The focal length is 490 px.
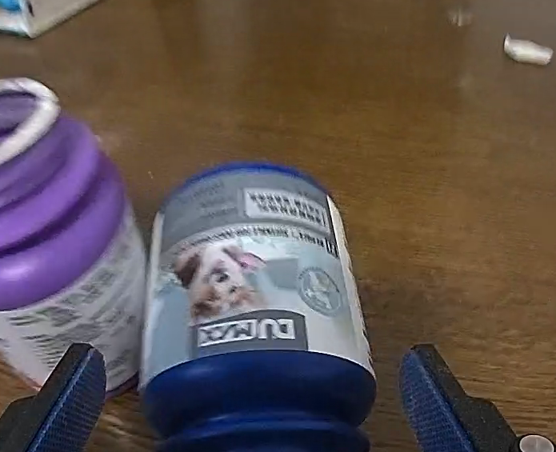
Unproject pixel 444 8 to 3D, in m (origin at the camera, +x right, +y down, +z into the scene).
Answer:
(0.147, -0.189, 0.384)

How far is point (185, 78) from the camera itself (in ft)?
1.00

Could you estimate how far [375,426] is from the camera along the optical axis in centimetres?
15.3

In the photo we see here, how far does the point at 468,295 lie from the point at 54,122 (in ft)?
0.53

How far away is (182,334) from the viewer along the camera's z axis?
0.375ft

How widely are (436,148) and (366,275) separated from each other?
95mm

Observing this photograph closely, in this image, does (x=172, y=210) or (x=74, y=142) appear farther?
(x=172, y=210)

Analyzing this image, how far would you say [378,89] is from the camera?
29.0cm

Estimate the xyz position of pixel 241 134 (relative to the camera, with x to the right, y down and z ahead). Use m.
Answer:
(-0.020, -0.049, 0.261)

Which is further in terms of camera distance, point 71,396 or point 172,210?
point 172,210

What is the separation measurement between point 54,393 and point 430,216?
0.579ft

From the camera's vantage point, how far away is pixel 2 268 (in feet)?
0.36

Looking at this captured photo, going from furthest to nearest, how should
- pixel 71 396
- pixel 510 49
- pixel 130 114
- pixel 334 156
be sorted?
pixel 510 49 > pixel 130 114 > pixel 334 156 > pixel 71 396

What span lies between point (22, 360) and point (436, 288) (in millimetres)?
155

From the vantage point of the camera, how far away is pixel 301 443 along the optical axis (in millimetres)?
104

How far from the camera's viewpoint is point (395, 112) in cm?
27.4

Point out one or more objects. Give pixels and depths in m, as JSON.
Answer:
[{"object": "desk", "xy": [541, 234], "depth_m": 0.208}, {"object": "blue bottle", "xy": [257, 346], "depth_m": 0.108}, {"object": "upright purple bottle", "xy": [29, 234], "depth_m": 0.108}]

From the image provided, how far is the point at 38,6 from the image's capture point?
0.36 m
